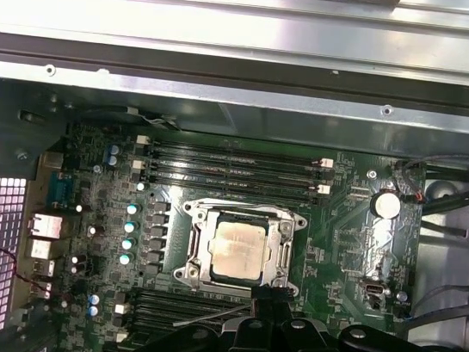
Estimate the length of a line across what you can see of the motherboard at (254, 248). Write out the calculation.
True span ≈ 29.7 cm
Opposite edges: (63, 248), (417, 248)
Span in the image = 417 − 63 = 354 px
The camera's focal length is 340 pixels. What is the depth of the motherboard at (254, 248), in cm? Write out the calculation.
Distance from the camera = focal length × true span / span in the image = 340 × 29.7 / 354 = 28.5 cm
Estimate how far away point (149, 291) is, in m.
0.28
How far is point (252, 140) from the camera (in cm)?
27.9
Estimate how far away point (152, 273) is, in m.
0.28
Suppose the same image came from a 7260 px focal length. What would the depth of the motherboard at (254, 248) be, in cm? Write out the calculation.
Distance from the camera = focal length × true span / span in the image = 7260 × 29.7 / 354 = 609.1 cm
